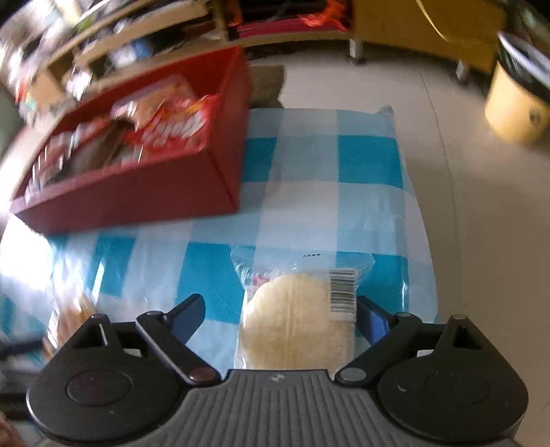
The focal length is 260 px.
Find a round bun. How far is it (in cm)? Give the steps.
Pixel: (287, 329)
Endpoints: (242, 318), (354, 327)
Apparent span = sqrt((354 - 242)**2 + (327 - 318)**2) = 112 px
Real span ~ 5.0 cm
Depth = focal length * real span / apparent span = 260 * 5.0 / 112 = 11.6 cm
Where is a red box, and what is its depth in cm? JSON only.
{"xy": [174, 185], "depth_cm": 15.8}
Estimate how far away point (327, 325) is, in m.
0.11
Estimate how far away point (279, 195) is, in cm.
19.3
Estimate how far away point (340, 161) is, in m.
0.20
